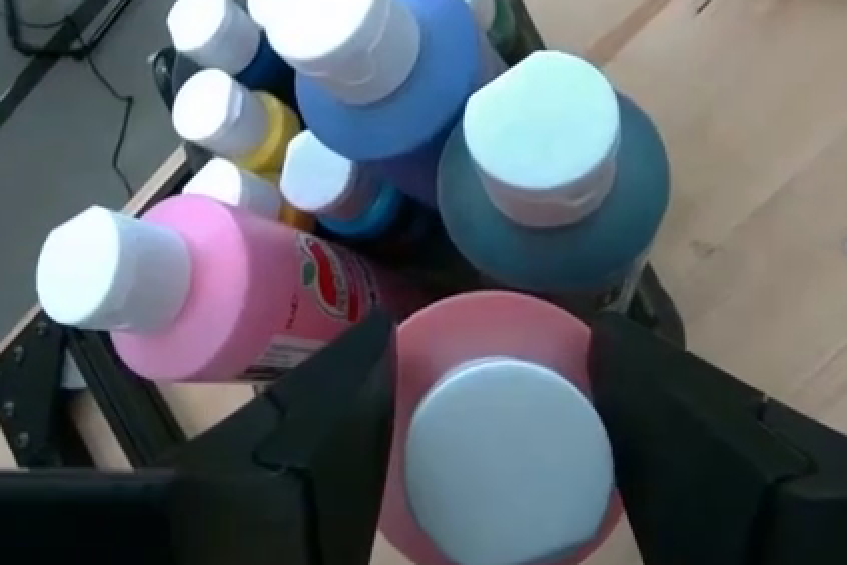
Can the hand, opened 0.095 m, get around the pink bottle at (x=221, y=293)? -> yep
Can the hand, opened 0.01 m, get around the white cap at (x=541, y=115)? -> nope
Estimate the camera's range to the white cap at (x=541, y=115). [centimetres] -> 11.8 cm
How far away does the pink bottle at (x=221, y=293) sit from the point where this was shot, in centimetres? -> 16.3 cm
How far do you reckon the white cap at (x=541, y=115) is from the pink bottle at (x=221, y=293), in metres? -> 0.093 m
